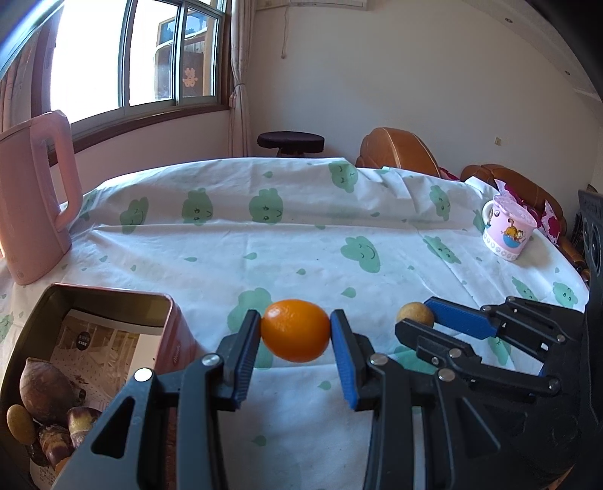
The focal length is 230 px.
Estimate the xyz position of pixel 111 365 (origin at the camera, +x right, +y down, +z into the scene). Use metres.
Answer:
(-0.141, 0.082, 0.120)

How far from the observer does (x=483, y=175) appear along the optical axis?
5.303 feet

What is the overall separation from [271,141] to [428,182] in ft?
5.572

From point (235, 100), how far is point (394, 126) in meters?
1.583

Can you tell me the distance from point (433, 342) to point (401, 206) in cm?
25.0

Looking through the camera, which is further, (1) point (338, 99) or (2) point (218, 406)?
(1) point (338, 99)

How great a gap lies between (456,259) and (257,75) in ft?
8.164

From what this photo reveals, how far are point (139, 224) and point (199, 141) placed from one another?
1658mm

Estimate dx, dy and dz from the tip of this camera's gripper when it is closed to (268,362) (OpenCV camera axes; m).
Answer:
(-0.018, 0.037, 0.016)

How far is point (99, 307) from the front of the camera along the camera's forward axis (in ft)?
0.449

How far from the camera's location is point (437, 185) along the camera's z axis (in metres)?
0.336

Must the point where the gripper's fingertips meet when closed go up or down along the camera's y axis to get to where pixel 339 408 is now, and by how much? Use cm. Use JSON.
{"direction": "down", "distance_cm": 6.1}

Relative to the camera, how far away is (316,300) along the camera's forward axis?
194 mm

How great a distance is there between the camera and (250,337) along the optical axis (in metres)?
0.096

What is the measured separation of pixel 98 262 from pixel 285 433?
271mm

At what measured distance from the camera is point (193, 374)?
0.067 m

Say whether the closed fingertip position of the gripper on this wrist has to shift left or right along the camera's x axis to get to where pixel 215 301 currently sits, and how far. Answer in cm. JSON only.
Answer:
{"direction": "left", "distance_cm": 6.7}

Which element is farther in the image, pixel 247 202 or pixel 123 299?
pixel 247 202

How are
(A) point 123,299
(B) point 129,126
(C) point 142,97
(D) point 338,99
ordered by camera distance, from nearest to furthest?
(A) point 123,299
(B) point 129,126
(C) point 142,97
(D) point 338,99

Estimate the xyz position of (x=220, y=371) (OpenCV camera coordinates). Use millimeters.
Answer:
(-27, 41, 74)

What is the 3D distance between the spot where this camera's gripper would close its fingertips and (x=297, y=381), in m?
0.047

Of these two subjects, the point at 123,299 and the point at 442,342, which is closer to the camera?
the point at 442,342

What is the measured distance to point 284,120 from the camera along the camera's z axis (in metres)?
2.068

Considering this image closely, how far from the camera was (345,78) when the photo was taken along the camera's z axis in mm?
1713

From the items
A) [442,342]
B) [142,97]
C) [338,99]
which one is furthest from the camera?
[338,99]

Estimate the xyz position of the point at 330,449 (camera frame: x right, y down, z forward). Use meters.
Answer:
(0.021, 0.113, 0.100)

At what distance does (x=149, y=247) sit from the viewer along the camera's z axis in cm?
22.7
